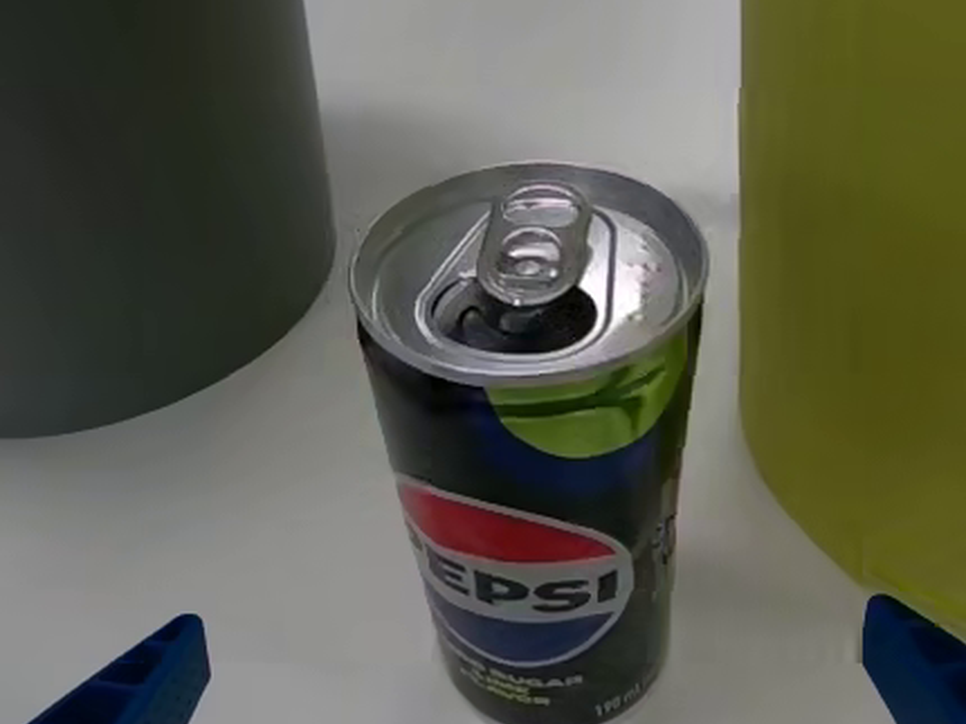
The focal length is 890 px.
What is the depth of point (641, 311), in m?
0.120
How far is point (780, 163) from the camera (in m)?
0.164
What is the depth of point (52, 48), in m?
0.189
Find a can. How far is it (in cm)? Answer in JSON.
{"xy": [533, 444], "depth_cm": 11.9}
